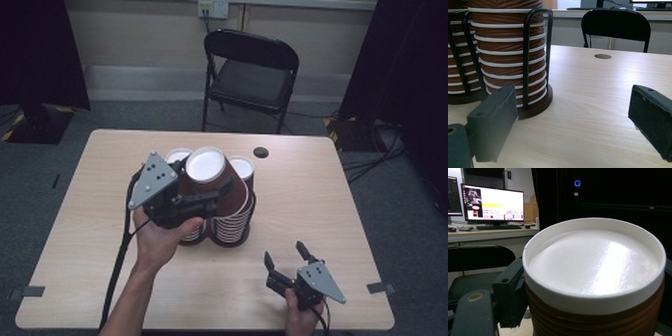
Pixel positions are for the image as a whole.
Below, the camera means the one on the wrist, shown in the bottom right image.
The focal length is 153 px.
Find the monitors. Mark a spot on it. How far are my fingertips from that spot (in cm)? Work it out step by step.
Where the fingertips would meet: pixel (587, 262), depth ≈ 11.4 cm
Monitors: pixel (493, 202), depth ≈ 163.5 cm
Ahead = object depth - fingertip depth = 163.5 - 11.4 = 152.1 cm
Right of the fingertips ≈ -89.5 cm
Down from the fingertips ≈ -54.3 cm
Total distance = √(ahead² + right² + down²) = √(152.1² + (-89.5)² + (-54.3)²) = 184.6 cm
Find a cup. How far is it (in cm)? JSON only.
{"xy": [594, 283], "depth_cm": 6.8}
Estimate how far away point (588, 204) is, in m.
1.375
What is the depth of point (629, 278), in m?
0.068
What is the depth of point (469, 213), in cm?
153.8
